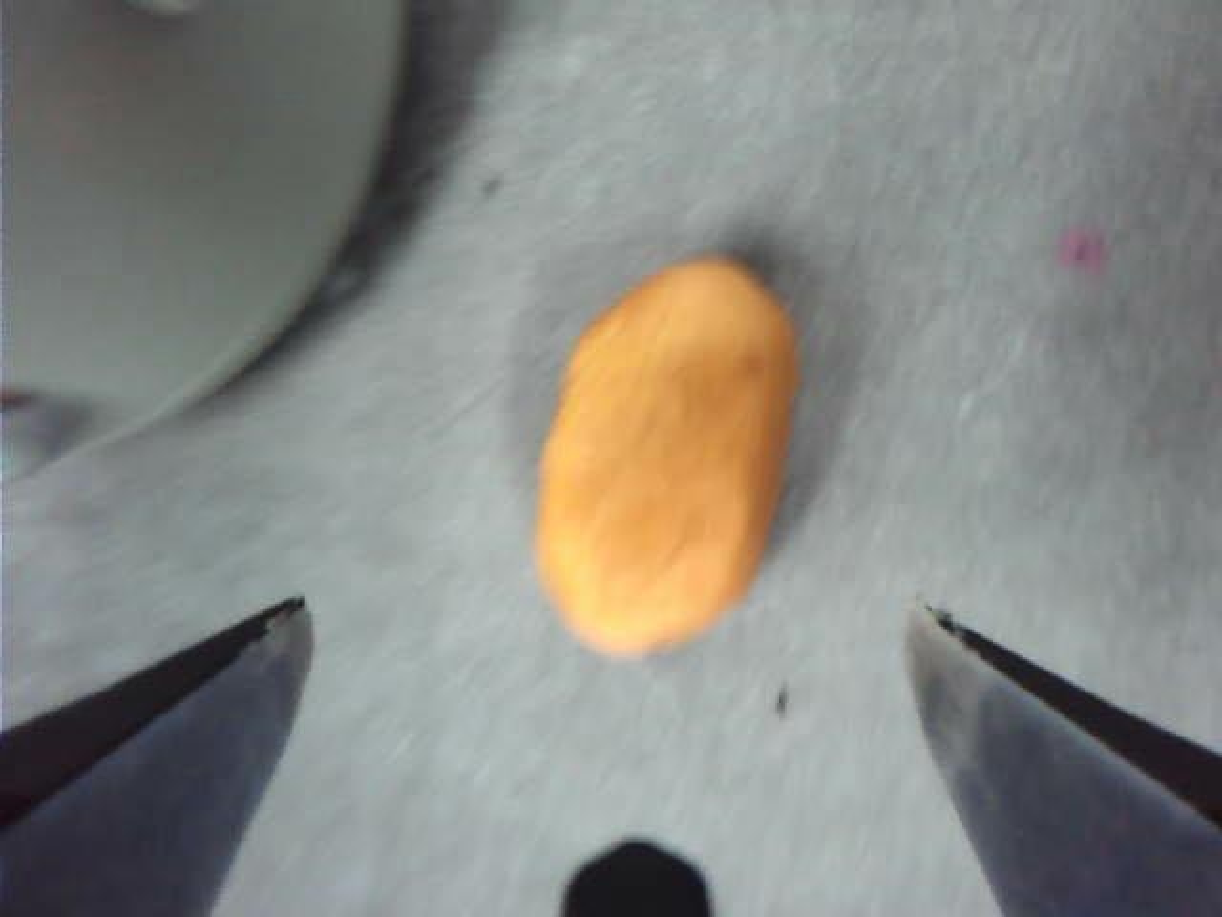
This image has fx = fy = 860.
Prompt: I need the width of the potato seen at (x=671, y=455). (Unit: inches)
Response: Around 2.2 in across.

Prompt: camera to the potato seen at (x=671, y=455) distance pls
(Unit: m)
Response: 0.191 m or so.

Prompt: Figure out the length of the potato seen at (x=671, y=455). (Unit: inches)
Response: I'd guess 3.7 in.

